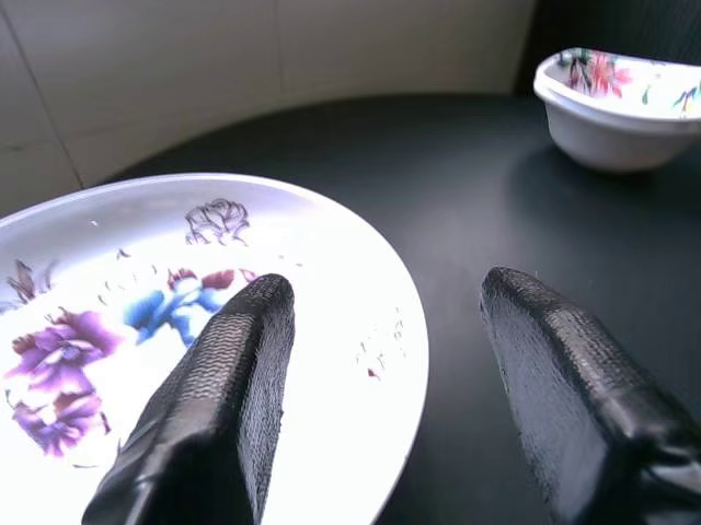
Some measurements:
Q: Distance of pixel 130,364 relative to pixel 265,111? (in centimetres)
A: 32.3 centimeters.
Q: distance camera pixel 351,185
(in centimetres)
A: 33.4 centimeters.
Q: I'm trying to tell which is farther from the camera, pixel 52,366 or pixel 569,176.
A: Pixel 569,176.
